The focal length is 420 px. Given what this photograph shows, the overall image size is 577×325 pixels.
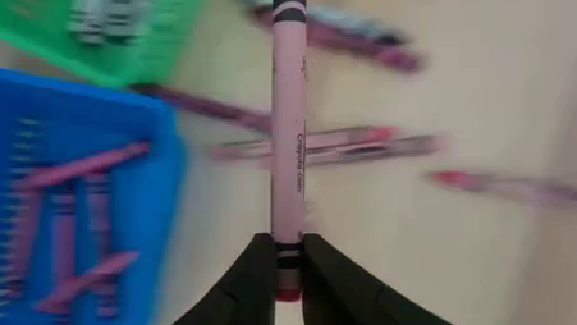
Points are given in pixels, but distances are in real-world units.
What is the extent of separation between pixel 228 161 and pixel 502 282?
5.66 inches

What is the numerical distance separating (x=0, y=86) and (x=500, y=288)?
0.251 meters

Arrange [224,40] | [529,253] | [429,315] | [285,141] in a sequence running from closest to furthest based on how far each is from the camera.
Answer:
[429,315] < [285,141] < [529,253] < [224,40]

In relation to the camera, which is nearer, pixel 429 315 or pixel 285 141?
pixel 429 315

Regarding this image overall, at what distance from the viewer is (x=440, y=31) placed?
0.212m

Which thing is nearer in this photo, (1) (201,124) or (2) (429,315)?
(2) (429,315)

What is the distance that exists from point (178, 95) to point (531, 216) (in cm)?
18.3

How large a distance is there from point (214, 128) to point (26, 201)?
113 millimetres

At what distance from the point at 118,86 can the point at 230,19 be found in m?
0.082

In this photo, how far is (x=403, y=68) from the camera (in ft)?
0.689

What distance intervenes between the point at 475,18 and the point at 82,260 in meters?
0.238

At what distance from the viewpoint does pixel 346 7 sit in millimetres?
217

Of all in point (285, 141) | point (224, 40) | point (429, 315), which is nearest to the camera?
point (429, 315)

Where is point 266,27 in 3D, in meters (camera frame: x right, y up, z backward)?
(-0.012, 0.071, -0.221)

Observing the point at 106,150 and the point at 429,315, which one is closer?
the point at 429,315

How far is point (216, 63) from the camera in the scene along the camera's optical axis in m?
0.222

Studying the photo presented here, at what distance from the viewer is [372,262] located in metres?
0.207

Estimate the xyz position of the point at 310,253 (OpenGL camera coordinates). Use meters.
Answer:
(0.005, -0.020, -0.093)

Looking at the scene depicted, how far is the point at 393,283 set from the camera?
205 mm

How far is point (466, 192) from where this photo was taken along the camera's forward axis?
0.205 metres

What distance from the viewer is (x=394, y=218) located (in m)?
0.207

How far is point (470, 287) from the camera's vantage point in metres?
0.202

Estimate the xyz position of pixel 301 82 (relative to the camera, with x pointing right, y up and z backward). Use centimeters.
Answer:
(0.3, 2.0, -10.7)
